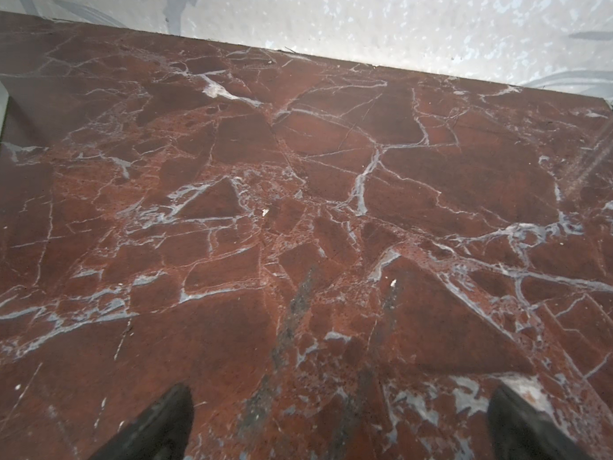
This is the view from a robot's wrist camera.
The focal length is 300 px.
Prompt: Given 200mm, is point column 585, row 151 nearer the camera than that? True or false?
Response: false

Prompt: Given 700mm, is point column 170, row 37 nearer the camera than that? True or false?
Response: true

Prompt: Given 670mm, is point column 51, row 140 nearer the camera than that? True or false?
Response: true

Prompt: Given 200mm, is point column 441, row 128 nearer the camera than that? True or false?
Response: false

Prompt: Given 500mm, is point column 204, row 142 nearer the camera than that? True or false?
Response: true

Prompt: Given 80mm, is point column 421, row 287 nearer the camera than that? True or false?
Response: false

